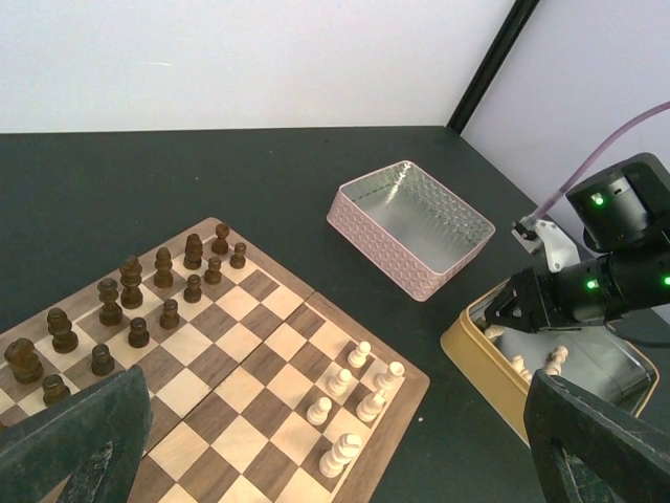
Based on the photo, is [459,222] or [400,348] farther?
[459,222]

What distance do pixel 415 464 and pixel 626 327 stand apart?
0.434 meters

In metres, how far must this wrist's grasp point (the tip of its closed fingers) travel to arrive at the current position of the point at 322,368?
0.277

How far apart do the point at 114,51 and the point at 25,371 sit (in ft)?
1.290

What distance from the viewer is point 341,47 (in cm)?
64.7

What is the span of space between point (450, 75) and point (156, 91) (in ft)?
1.848

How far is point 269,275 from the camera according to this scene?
0.417 m

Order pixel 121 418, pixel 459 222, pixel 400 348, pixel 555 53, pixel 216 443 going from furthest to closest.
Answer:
1. pixel 555 53
2. pixel 459 222
3. pixel 400 348
4. pixel 216 443
5. pixel 121 418

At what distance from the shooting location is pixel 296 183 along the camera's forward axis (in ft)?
1.899

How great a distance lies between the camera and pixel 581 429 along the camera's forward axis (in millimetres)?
73

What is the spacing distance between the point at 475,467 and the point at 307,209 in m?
0.352

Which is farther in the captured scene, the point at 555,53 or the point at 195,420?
the point at 555,53

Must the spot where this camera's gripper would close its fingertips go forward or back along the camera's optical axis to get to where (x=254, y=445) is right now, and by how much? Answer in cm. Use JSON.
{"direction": "forward", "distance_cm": 20.6}

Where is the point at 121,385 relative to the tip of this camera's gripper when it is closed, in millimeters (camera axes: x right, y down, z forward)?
(-45, -6, -11)

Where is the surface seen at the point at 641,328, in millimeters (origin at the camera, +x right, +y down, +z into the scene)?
(453, 111, 604)

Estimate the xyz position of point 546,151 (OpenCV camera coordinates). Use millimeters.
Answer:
(407, -199, 791)

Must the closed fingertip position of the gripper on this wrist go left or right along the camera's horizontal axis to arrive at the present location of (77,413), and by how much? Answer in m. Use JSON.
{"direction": "left", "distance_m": 0.046}

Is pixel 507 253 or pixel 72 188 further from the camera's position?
pixel 507 253

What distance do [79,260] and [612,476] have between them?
1.423 ft

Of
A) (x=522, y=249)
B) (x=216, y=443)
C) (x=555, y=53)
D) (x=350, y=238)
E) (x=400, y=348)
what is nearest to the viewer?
(x=216, y=443)

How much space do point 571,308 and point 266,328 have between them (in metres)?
0.289

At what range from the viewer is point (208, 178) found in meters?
0.529

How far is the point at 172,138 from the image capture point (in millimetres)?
564

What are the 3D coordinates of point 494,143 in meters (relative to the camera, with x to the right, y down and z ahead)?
(0.338, -0.238, 0.876)

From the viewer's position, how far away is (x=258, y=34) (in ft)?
1.850

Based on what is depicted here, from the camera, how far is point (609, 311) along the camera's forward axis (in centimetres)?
37.1

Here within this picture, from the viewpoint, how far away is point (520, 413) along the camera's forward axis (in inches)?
15.67
